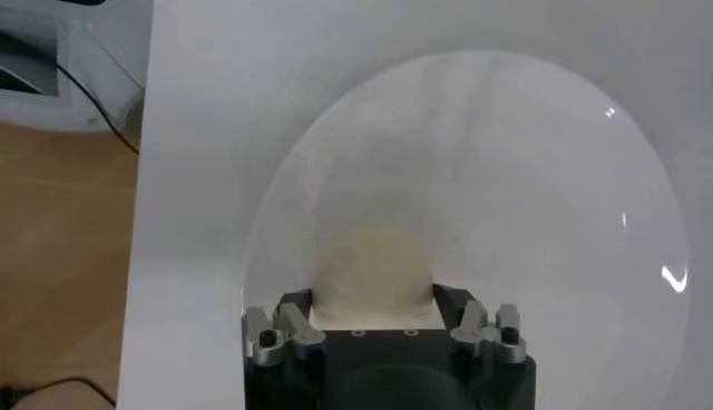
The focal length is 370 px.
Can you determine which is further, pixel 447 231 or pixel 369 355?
pixel 447 231

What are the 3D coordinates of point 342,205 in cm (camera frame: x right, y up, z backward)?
(-1.1, 0.4, -23.4)

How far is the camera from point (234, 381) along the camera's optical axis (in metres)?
0.24

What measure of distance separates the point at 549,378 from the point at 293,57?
289 mm

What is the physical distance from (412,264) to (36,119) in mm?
830

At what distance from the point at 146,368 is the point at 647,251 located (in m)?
0.35

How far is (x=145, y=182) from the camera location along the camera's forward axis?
221 mm

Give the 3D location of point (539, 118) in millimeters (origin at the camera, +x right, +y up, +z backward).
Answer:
(122, 63, -247)

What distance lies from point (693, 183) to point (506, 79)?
189 millimetres

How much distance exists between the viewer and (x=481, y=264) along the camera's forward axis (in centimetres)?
25.6

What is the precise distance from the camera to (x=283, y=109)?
233 millimetres

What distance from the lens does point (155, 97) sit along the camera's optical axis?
0.722ft

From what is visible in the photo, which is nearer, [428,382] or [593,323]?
[428,382]

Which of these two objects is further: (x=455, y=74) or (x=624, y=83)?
(x=624, y=83)

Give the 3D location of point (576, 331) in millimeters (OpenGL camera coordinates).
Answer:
(161, -89, -270)

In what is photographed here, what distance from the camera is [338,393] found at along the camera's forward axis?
125 mm

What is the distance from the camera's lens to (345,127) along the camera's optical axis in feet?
0.73

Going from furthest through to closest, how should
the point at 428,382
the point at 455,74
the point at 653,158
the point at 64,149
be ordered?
the point at 64,149
the point at 653,158
the point at 455,74
the point at 428,382

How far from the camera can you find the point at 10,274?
930 millimetres

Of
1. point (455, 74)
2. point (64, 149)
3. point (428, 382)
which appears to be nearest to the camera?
point (428, 382)

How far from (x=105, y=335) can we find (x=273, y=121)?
3.442ft

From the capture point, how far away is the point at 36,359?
3.119 ft
